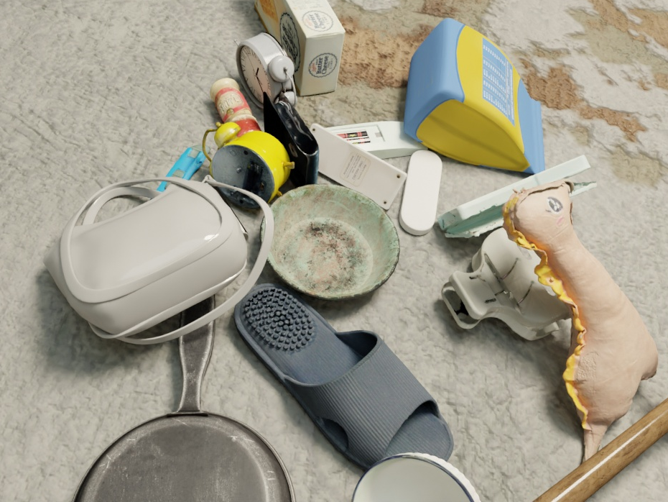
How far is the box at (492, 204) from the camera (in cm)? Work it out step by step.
Edges: (440, 229), (590, 166)
Real size parallel to the image plane ≈ 20.0 cm
Size in pixels = √((590 - 440)² + (229 - 166)²) = 163 px
Focal length ≈ 660 px
Depth = focal length × real size / size in pixels = 660 × 20.0 / 163 = 81.0 cm
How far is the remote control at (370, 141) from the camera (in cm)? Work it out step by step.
Edges: (326, 128), (425, 149)
Real size parallel to the image plane ≈ 13.3 cm
Size in pixels = √((425 - 326)² + (149 - 128)²) = 101 px
Depth = focal length × real size / size in pixels = 660 × 13.3 / 101 = 86.9 cm
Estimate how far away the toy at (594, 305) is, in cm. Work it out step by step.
Edges: (514, 194), (599, 444)
Real size parallel to the image plane ≈ 26.5 cm
Size in pixels = √((599 - 514)² + (444 - 194)²) = 264 px
Depth = focal length × real size / size in pixels = 660 × 26.5 / 264 = 66.2 cm
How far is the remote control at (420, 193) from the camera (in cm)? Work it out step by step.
Edges: (426, 150), (415, 236)
Real size parallel to the image plane ≈ 11.0 cm
Size in pixels = √((426 - 415)² + (236 - 150)²) = 87 px
Depth = focal length × real size / size in pixels = 660 × 11.0 / 87 = 83.4 cm
